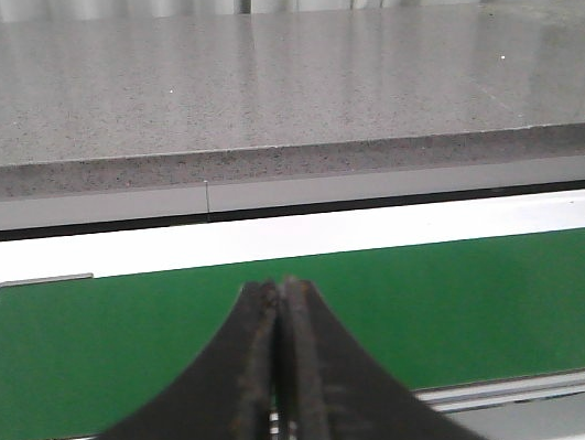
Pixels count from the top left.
Estimate depth: the spot at pixel (x=56, y=320). [centimeters] Roughly is fine. Number only. Answer: 41
The spot at pixel (x=443, y=398) is less than 30 centimetres from camera, true? Answer: No.
In this picture, how far from the camera is the spot at pixel (x=407, y=272) in centimeters? Roughly is fine. Number only. Answer: 45
